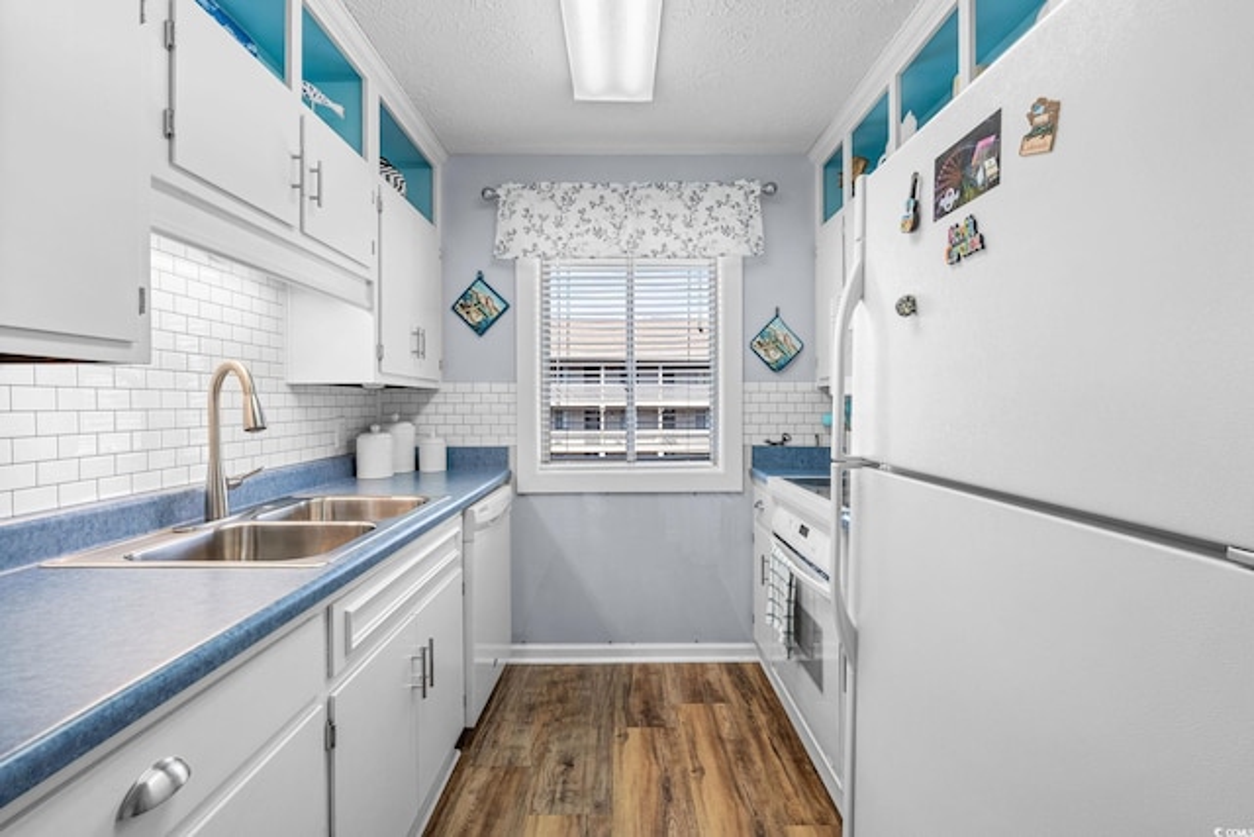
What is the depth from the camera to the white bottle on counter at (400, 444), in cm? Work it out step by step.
Edge pixels: (399, 413), (407, 473)
Actual size across the line of sight: about 28.2 cm
Apparent size = sqrt((407 - 399)^2 + (473 - 413)^2) = 61 px
Focal length: about 620 px
Distance from the camera = focal length * actual size / apparent size = 620 * 28.2 / 61 = 286.6 cm
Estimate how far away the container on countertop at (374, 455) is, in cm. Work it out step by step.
Edge pixels: (374, 424), (374, 479)
Actual size across the line of sight: about 23.6 cm
Apparent size = 479 - 424 = 55 px
Distance from the camera = focal length * actual size / apparent size = 620 * 23.6 / 55 = 266.0 cm
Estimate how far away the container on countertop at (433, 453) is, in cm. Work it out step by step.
Edge pixels: (432, 434), (432, 473)
Actual size across the line of sight: about 18.7 cm
Apparent size = 473 - 434 = 39 px
Distance from the camera = focal length * actual size / apparent size = 620 * 18.7 / 39 = 297.3 cm
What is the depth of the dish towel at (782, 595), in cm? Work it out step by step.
Edge pixels: (780, 552), (780, 647)
Actual size across the line of sight: about 36.0 cm
Apparent size = 647 - 552 = 95 px
Distance from the camera = focal length * actual size / apparent size = 620 * 36.0 / 95 = 234.9 cm
